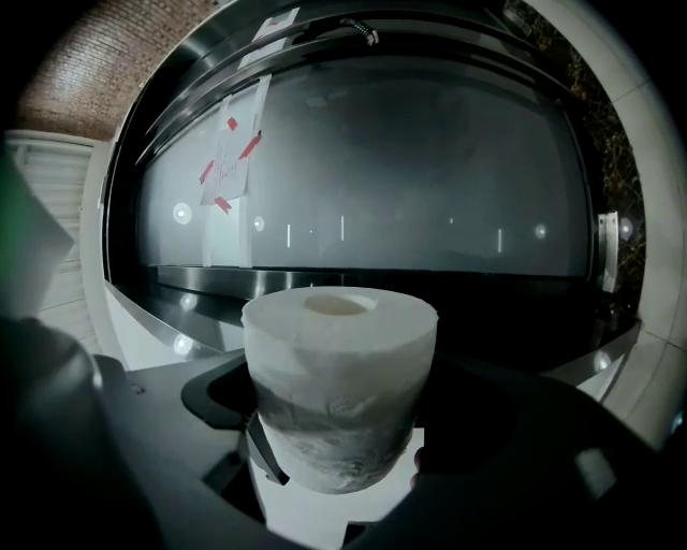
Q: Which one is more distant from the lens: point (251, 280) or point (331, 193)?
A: point (251, 280)
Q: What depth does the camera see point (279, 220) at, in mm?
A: 398 millimeters
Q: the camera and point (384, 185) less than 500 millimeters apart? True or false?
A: true
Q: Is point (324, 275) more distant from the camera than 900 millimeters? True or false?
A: false
